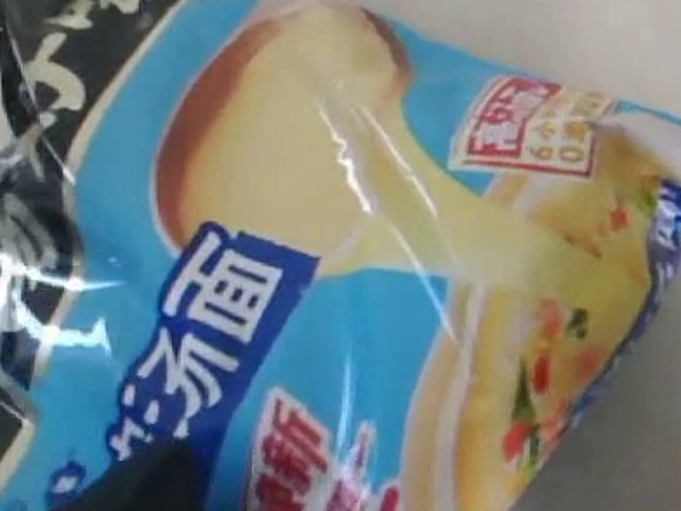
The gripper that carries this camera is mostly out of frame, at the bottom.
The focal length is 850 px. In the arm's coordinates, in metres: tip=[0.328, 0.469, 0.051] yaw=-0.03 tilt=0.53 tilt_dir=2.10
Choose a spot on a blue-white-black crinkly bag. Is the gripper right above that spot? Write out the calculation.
Blue-white-black crinkly bag: at (350, 327)
Going straight down, the gripper lands at: (462, 497)
Error right in the picture ≈ -0.011 m
Error up in the picture ≈ 0.024 m
Picture right, in the arm's axes = (cos(yaw), sin(yaw)) = (cos(-0.03), sin(-0.03)) = (1.000, -0.030)
Picture up, in the arm's axes = (-sin(yaw), cos(yaw)) = (0.030, 1.000)
Move = error right * picture right + error up * picture up = -0.011 * (1.000, -0.030) + 0.024 * (0.030, 1.000) = (-0.010, 0.024) m
New position = tip + move = (0.328, 0.469) + (-0.010, 0.024) = (0.318, 0.493) m
Length of the move = sqrt((-0.010)^2 + 0.024^2) = 0.026 m
Lined up (within 0.02 m)? 0.026 >= 0.02, so no
